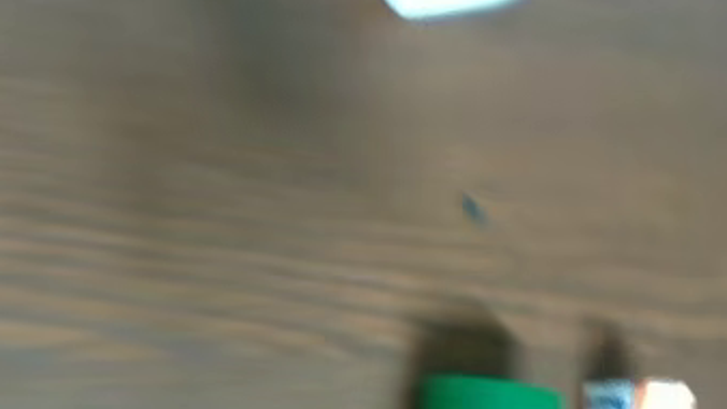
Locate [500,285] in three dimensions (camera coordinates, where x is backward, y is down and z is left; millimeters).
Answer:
(-385, 45, -74)

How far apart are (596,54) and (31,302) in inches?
14.00

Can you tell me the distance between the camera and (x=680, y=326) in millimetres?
411

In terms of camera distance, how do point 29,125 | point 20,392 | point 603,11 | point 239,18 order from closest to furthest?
1. point 20,392
2. point 29,125
3. point 239,18
4. point 603,11

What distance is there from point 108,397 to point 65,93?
15.0cm

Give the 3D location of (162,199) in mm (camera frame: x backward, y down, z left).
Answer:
(-343, -2, 100)

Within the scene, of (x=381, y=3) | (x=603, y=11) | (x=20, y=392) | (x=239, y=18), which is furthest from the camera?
(x=603, y=11)

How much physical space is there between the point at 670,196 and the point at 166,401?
0.317m

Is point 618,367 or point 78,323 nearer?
point 78,323

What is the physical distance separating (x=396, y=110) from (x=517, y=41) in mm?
95

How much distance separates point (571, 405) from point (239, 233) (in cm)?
20.1

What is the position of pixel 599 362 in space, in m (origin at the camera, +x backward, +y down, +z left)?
(-0.389, 0.088, -0.130)

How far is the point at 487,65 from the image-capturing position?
0.422 m

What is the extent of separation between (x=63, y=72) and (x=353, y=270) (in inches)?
6.96

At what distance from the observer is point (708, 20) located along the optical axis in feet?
1.595

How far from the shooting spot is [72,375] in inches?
12.15

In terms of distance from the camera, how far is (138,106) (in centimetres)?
35.2

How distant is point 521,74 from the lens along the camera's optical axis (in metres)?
0.428

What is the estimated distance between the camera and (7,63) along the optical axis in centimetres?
33.9

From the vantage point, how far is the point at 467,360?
0.368 meters

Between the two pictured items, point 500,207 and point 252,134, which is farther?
point 500,207

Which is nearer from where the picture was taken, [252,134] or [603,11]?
[252,134]

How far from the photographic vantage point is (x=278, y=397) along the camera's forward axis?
1.092ft
